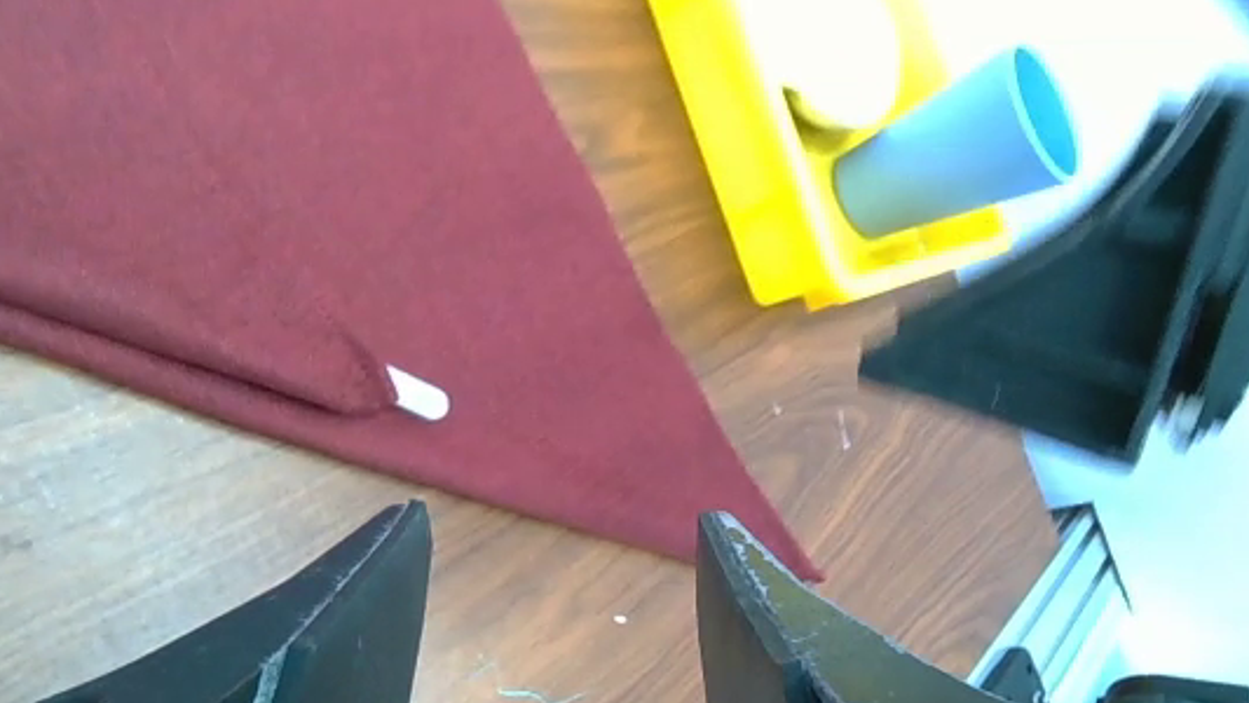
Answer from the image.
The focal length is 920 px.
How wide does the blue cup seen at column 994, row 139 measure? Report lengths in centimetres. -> roughly 7.1 cm
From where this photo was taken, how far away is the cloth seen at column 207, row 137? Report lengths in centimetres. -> roughly 31.7 cm
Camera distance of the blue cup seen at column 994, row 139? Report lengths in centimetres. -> roughly 51.6 cm
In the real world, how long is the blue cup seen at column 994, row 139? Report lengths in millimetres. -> roughly 144 mm
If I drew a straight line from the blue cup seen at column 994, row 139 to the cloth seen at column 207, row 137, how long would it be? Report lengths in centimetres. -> roughly 41.4 cm
